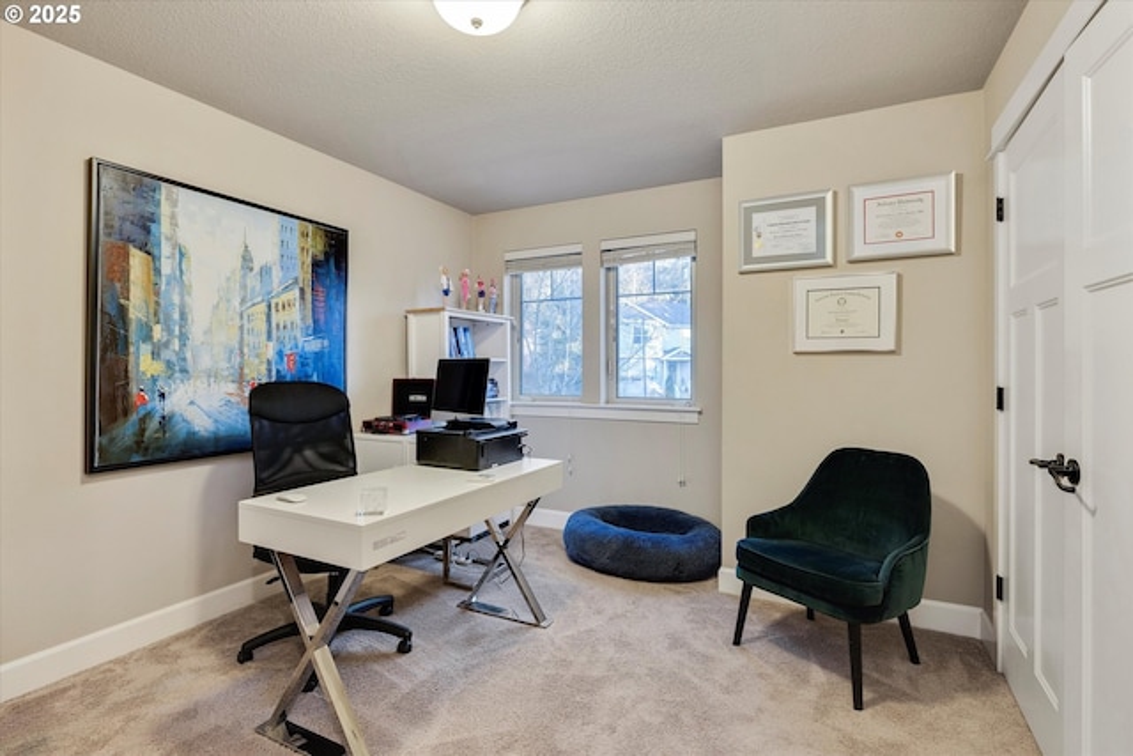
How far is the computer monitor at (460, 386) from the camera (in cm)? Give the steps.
Edge pixels: (433, 386), (487, 385)
Actual size ≈ 25.9 cm
Size in the image = √((487 − 433)² + (386 − 385)²) = 54 px
Focal length ≈ 540 px
Depth = focal length × actual size / size in the image = 540 × 25.9 / 54 = 259.0 cm
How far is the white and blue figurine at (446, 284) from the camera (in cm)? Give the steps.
Edge pixels: (444, 266), (448, 306)
Actual size ≈ 28.4 cm
Size in the image = √((448 − 444)² + (306 − 266)²) = 40 px
Depth = focal length × actual size / size in the image = 540 × 28.4 / 40 = 383.4 cm
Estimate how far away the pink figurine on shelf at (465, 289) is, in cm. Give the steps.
Edge pixels: (464, 269), (466, 309)
Actual size ≈ 30.9 cm
Size in the image = √((466 − 464)² + (309 − 269)²) = 40 px
Depth = focal length × actual size / size in the image = 540 × 30.9 / 40 = 417.1 cm
